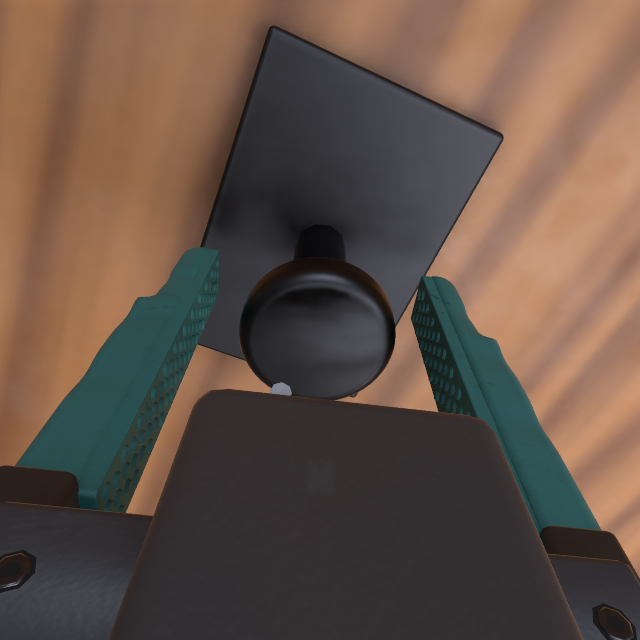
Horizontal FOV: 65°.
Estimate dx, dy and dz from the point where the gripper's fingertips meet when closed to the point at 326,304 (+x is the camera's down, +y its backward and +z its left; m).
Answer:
(0.008, 0.038, -0.002)

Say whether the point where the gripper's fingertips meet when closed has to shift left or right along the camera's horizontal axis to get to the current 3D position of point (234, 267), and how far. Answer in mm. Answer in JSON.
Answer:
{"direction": "left", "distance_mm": 35}

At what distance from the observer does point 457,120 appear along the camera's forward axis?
174 mm

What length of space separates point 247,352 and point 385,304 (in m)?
0.040

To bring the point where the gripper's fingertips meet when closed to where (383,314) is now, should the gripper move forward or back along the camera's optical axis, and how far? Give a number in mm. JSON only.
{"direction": "back", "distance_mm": 36}

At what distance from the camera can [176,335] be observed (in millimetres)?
116

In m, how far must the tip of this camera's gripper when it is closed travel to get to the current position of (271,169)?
0.050

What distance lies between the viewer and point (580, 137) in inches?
7.25

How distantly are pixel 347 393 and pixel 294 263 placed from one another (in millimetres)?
41

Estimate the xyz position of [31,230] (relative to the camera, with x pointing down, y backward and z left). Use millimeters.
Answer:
(-37, -206, 119)

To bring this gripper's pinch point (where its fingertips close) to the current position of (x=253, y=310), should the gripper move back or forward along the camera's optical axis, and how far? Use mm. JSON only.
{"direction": "back", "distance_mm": 36}

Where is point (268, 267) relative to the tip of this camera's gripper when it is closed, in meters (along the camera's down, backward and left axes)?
(-0.010, -0.035, 0.021)

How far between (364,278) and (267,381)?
0.041 meters

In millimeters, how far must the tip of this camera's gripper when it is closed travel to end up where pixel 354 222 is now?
39

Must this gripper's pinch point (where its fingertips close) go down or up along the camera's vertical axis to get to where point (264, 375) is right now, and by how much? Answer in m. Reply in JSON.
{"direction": "down", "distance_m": 0.028}

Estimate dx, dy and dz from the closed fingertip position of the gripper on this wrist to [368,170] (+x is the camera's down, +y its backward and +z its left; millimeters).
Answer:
(-43, -15, -18)

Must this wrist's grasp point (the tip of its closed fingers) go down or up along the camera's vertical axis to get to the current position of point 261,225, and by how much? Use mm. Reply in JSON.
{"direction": "up", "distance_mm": 25}

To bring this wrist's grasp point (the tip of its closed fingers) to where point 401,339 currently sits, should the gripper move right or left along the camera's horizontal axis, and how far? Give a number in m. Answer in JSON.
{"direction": "right", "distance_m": 0.038}

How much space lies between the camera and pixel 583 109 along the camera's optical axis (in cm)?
17.9

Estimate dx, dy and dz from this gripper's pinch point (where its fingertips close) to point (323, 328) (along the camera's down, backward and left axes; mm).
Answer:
(14, 35, -1)
